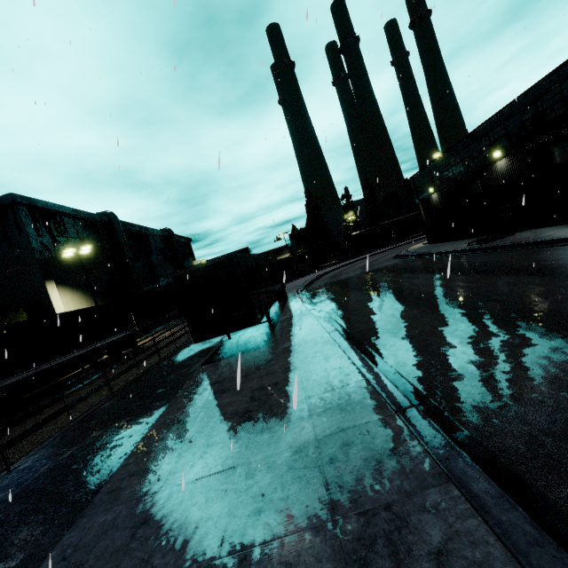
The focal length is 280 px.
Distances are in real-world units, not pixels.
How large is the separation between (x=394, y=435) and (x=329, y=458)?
0.93m

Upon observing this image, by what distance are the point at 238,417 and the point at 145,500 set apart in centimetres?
202

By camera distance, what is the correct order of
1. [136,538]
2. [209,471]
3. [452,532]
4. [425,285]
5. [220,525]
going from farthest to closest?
[425,285]
[209,471]
[136,538]
[220,525]
[452,532]

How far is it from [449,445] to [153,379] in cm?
1261

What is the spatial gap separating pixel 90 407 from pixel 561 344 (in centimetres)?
1365

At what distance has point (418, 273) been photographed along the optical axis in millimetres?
17344

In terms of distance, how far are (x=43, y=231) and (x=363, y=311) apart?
1214 inches

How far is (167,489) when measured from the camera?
13.9 ft

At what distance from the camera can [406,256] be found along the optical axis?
94.2 ft

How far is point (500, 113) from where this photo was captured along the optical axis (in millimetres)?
18297

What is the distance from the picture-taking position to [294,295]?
2544cm

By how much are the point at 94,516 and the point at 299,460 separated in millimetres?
3159

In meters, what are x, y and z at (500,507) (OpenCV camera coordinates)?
(1.90, 1.96, 2.50)

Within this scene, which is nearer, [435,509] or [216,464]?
[435,509]

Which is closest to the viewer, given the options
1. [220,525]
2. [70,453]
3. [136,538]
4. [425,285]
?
[220,525]

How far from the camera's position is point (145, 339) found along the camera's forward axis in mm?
28281

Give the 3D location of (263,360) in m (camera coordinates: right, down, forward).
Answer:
(-0.66, 2.45, 9.05)

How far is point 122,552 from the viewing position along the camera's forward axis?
3.36 meters

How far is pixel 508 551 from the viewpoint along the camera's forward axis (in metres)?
2.19

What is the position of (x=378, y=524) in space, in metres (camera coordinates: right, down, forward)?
(0.90, 2.30, 2.71)

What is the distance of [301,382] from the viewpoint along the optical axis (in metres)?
6.51

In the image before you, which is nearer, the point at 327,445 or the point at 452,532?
the point at 452,532

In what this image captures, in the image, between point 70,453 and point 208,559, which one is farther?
point 70,453
